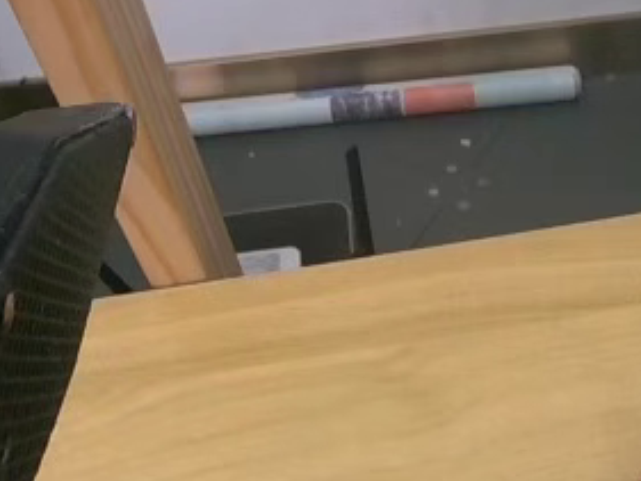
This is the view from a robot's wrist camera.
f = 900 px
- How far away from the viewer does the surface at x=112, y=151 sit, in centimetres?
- 9.6 centimetres
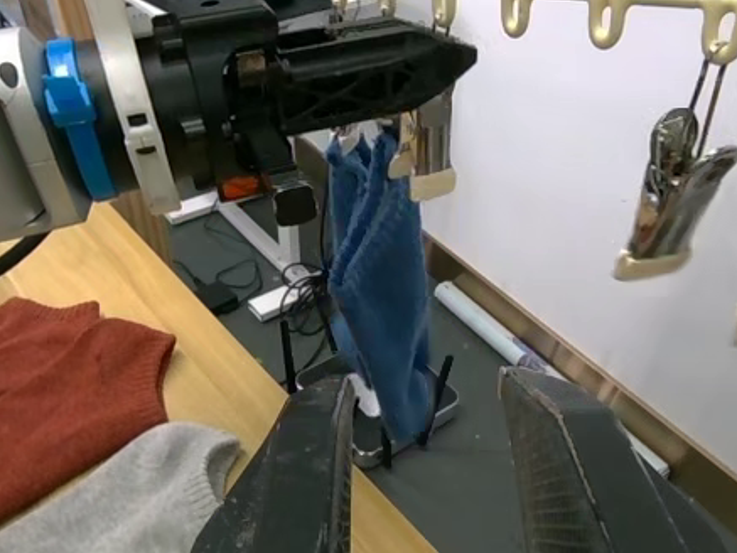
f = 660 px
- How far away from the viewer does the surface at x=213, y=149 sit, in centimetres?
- 22.6 centimetres
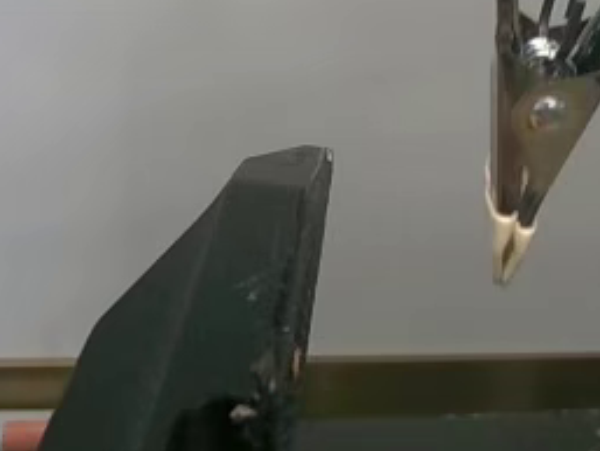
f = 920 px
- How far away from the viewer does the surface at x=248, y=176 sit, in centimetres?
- 8.8 centimetres
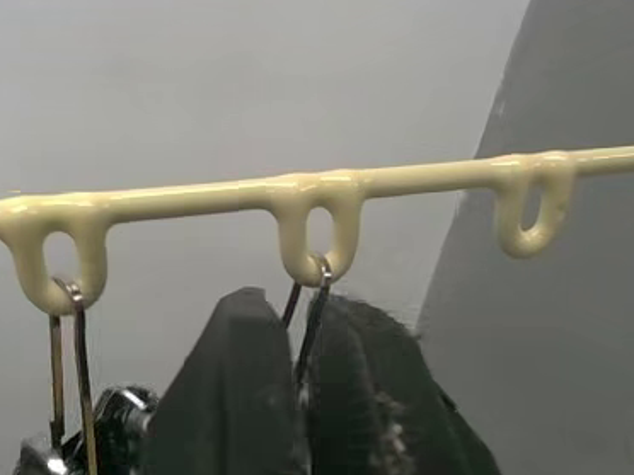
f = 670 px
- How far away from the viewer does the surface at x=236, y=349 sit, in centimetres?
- 7.9 centimetres
